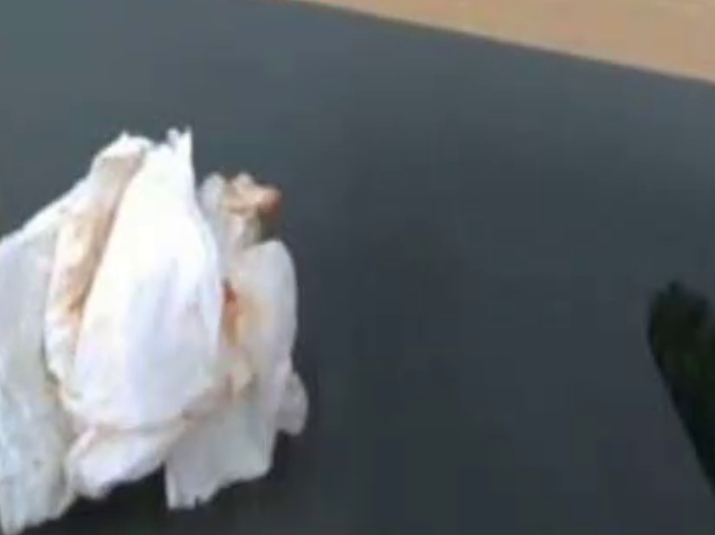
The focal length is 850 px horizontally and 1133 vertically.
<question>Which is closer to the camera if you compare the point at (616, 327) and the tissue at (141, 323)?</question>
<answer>the tissue at (141, 323)</answer>
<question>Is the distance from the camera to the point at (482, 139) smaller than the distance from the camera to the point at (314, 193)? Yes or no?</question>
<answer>no</answer>
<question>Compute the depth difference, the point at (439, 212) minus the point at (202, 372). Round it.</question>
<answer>0.08 metres</answer>
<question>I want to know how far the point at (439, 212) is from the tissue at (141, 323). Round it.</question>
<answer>0.10 metres</answer>
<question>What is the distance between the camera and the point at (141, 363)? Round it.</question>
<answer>0.14 metres</answer>
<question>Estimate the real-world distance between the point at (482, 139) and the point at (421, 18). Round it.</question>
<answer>0.05 metres</answer>
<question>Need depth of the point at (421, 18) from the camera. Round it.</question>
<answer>0.28 metres</answer>
